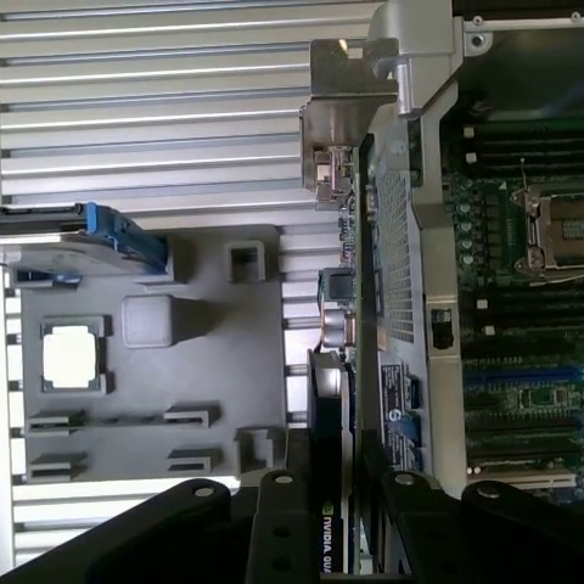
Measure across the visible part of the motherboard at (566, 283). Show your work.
True size ≈ 30.7 cm
Edges: (566, 119), (566, 501)
Apparent size = 501 − 119 = 382 px
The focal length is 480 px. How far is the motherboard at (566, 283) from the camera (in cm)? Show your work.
Depth = focal length × true size / apparent size = 480 × 30.7 / 382 = 38.6 cm
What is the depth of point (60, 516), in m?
0.40
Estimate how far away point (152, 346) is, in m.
0.27
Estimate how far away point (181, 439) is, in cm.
39.7
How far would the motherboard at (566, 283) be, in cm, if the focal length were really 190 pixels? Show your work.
Depth = focal length × true size / apparent size = 190 × 30.7 / 382 = 15.3 cm
